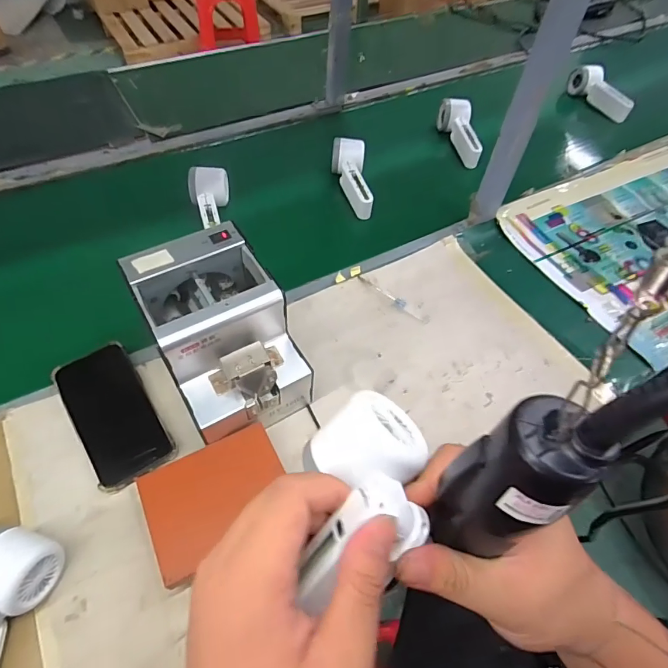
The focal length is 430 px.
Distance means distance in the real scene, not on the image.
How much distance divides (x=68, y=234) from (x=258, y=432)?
2.056 ft

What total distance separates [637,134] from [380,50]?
3.009 ft

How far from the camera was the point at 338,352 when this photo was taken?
545mm

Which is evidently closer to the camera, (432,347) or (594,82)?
(432,347)

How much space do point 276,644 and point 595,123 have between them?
1.33 meters

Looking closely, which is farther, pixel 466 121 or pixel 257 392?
pixel 466 121

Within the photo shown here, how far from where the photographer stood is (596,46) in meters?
1.42

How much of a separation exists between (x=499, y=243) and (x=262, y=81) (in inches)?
35.88

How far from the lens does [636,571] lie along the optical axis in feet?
4.08

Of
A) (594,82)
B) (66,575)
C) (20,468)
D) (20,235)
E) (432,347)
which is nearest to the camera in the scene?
(66,575)

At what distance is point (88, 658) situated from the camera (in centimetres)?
36.2

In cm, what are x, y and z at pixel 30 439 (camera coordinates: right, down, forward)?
(-32.4, 11.3, 45.5)

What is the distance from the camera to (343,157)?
754mm

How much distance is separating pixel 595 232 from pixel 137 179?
32.45 inches

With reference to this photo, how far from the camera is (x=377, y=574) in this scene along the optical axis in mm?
185

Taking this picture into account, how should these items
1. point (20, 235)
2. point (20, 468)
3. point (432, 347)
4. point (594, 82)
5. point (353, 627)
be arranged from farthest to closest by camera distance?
1. point (594, 82)
2. point (20, 235)
3. point (432, 347)
4. point (20, 468)
5. point (353, 627)

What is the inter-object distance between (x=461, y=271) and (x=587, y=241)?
0.25 m

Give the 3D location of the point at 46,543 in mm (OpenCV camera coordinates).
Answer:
(-250, 182, 371)

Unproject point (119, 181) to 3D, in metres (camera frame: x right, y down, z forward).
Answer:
(-0.396, -0.280, 0.785)

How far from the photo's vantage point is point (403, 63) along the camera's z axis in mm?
1545

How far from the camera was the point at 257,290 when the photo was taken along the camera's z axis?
41.6 centimetres

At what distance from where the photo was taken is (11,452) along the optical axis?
450 mm

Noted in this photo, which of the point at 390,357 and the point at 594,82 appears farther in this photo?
the point at 594,82
